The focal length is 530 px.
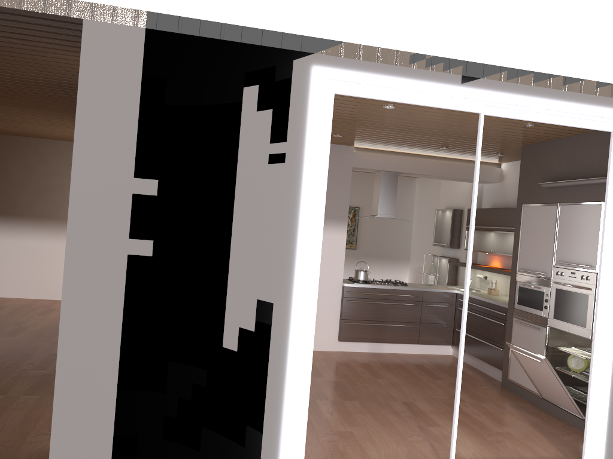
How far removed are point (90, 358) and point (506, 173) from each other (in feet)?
19.6

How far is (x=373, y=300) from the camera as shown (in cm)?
697

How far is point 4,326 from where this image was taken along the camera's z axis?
686 centimetres

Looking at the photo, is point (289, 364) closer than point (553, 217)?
Yes

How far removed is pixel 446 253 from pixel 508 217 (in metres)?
1.98

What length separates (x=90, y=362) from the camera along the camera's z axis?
3082mm

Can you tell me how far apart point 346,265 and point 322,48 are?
6.98 m

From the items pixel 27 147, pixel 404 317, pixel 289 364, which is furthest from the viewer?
pixel 27 147

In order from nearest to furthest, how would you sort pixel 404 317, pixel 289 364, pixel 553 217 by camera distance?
pixel 289 364
pixel 553 217
pixel 404 317

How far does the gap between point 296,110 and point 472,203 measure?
135cm

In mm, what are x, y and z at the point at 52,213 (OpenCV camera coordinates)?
(-4278, -268, 8957)

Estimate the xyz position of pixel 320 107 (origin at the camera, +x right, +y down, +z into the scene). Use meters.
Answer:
(0.09, -0.77, 3.32)

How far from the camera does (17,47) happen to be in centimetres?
370

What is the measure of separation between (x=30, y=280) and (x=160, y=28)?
23.7 ft

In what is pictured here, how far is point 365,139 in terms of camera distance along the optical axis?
6.33 m

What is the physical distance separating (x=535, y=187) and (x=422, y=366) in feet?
8.28

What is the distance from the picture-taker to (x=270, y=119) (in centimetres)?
326

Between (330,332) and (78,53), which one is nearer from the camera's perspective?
(78,53)

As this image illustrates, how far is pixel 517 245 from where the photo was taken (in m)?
5.86

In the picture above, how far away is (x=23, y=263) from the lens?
889cm

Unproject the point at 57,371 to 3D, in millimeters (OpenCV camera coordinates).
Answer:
(-1429, 817, 3049)

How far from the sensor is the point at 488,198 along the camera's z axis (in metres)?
7.67

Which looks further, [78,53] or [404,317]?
[404,317]
